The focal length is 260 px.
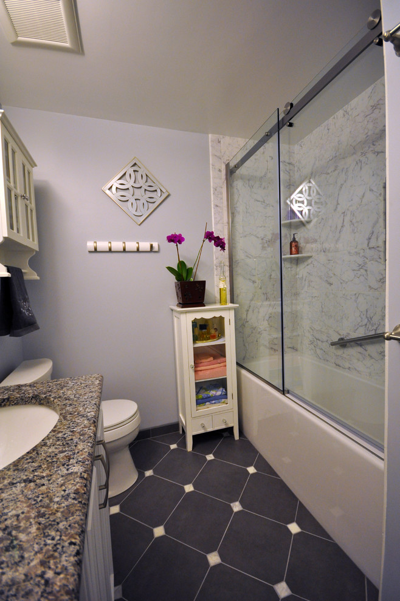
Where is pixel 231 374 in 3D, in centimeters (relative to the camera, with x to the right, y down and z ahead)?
(24, 56, 195)

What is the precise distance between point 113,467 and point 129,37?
7.69ft

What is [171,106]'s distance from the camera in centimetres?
178

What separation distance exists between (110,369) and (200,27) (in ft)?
6.90

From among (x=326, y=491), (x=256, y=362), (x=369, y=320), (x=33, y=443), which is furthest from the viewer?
(x=256, y=362)

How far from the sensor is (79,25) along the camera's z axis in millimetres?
1201

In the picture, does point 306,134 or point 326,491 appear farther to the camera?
point 306,134

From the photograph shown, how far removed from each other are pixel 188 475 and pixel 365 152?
2299mm

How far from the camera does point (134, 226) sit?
6.53ft

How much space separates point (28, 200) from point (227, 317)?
57.1 inches

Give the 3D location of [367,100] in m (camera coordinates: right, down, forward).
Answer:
(0.92, -1.10, 1.41)

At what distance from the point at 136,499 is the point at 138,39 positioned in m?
2.45

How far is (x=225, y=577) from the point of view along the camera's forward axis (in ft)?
3.48

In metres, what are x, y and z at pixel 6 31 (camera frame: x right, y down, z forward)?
(-0.89, -1.24, 1.19)

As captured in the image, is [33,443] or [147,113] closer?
[33,443]

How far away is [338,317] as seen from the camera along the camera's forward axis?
184cm

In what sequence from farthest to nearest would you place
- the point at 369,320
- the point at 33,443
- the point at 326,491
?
1. the point at 369,320
2. the point at 326,491
3. the point at 33,443

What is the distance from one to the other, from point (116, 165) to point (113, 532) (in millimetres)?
2270

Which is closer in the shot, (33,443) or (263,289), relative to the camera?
(33,443)

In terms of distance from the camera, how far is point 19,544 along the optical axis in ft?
1.24

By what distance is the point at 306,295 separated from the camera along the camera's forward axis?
1.95 m

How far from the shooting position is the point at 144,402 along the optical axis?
2.09 meters

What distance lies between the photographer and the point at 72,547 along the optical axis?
1.22 feet
